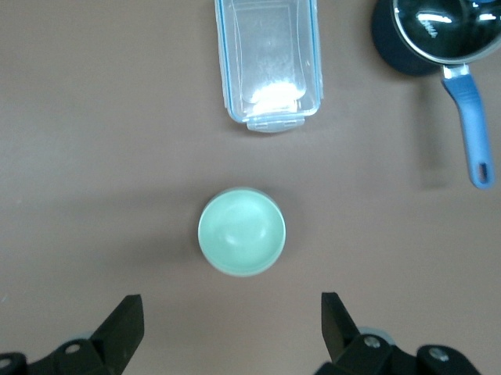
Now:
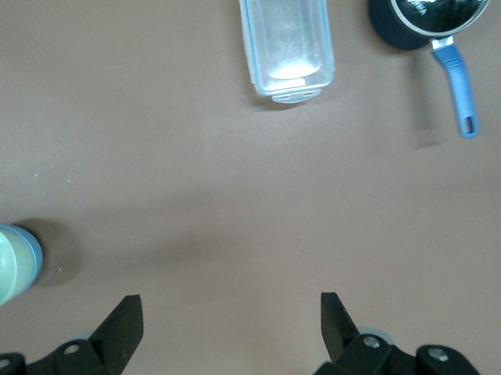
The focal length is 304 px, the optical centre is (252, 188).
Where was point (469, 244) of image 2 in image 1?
[475, 306]
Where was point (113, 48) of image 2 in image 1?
[76, 57]
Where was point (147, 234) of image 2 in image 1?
[102, 267]
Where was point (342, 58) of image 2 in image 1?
[337, 81]
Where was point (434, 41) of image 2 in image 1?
[445, 69]
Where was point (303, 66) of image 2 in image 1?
[285, 90]
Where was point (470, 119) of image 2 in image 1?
[484, 166]
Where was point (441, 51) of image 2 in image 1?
[454, 81]
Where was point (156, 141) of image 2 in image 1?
[118, 164]
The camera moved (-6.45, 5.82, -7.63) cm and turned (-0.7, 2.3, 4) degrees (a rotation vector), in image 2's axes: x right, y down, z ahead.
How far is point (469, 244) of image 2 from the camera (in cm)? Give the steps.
Same point in image 1: (475, 306)
Lens distortion: small
Corrected for the turn = (475, 306) rotated by (0.7, -2.3, -4) degrees = (463, 284)
Disparity in y = 284 − 244 = 40 px
Pixels from centre = 284 − 188 = 96 px
Depth = (focal length × move down − pixels from centre × move ahead) / disparity = (304 × 5.82 − 96 × (-7.63)) / 40 = (1769.28 − (-732.48)) / 40 = 2501.76 / 40 = 62.5 cm
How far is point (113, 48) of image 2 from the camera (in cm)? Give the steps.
Same point in image 1: (76, 57)
Lens distortion: small
Corrected for the turn = (76, 57) rotated by (0.7, -2.3, -4) degrees = (49, 63)
Disparity in x = 49 − 113 = -64 px
Pixels from centre = 49 − 252 = -203 px
Depth = (focal length × move right − pixels from centre × move ahead) / disparity = (304 × (-6.45) − (-203) × (-7.63)) / (-64) = (-1960.8 − 1548.89) / (-64) = -3509.69 / (-64) = 54.8 cm
